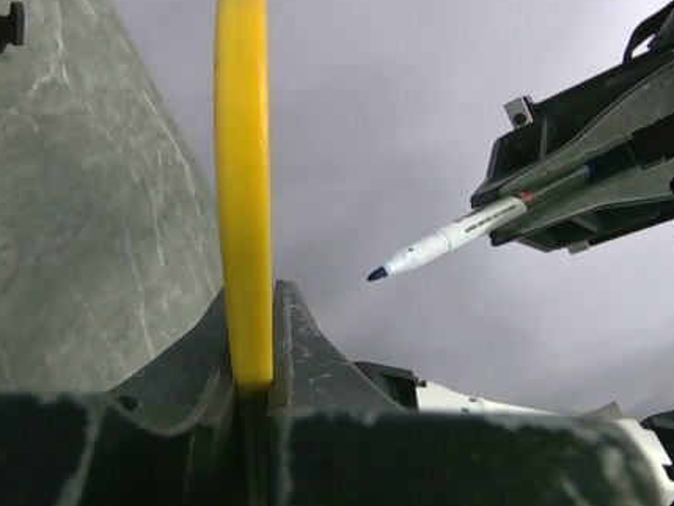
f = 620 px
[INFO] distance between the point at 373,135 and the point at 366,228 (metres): 0.111
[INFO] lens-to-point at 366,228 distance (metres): 0.744
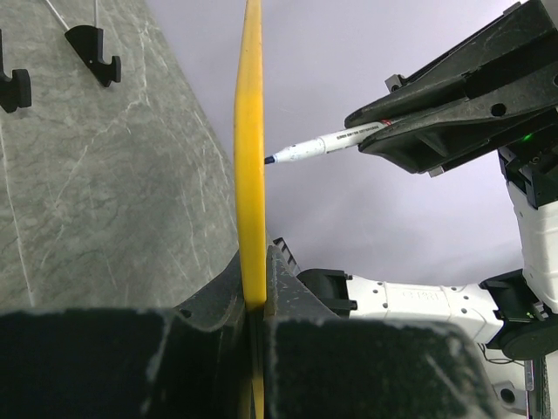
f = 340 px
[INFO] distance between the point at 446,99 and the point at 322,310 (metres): 0.181
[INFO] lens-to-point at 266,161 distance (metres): 0.166
